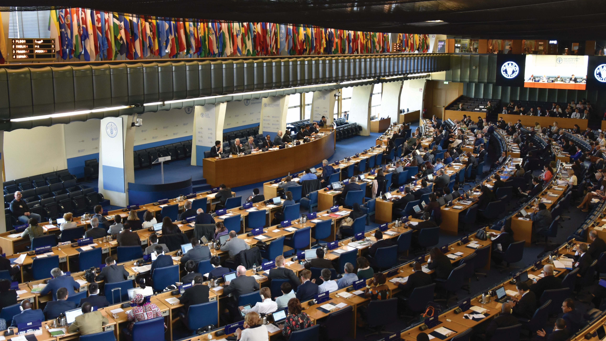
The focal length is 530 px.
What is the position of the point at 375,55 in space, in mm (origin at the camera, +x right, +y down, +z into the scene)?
(4058, -6432, 29585)

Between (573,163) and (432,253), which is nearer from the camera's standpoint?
(432,253)

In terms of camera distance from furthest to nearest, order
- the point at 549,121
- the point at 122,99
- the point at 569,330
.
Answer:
1. the point at 549,121
2. the point at 122,99
3. the point at 569,330

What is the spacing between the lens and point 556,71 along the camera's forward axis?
1286 inches

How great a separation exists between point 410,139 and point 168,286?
16025 mm

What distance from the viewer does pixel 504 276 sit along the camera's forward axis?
11287mm

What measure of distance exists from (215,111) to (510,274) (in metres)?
14.2

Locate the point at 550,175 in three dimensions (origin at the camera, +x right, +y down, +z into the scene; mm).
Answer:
(8098, 177, 17336)

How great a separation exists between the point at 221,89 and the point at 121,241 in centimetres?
918

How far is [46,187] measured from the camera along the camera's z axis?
1590cm

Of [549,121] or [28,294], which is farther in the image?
[549,121]

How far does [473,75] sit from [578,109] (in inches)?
284

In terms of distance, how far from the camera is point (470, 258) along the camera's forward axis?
1028 centimetres

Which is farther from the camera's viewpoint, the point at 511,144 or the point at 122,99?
the point at 511,144

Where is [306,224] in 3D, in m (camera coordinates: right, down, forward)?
(0.07, 1.29, 12.53)

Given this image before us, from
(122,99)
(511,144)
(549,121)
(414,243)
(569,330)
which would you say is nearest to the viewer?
(569,330)

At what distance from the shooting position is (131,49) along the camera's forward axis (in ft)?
54.1

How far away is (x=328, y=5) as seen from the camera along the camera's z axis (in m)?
7.24

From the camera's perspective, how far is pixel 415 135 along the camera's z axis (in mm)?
29233

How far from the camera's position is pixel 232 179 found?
63.3ft

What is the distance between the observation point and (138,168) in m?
21.5

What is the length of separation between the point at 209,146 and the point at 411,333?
51.3 ft

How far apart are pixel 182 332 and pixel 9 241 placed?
17.3 ft
